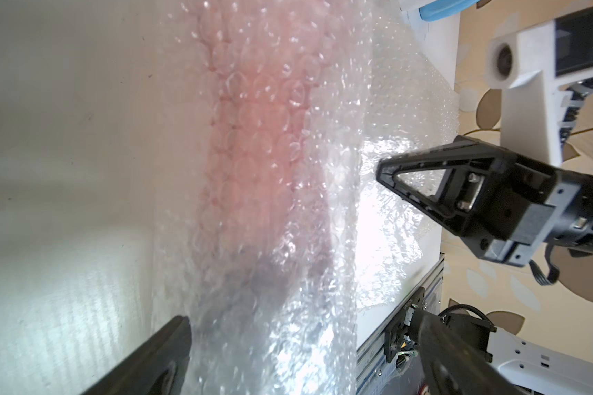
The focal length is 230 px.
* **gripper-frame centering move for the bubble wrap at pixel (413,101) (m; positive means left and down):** -0.193, -0.044
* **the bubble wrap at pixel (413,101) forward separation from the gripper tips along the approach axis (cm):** 37.5
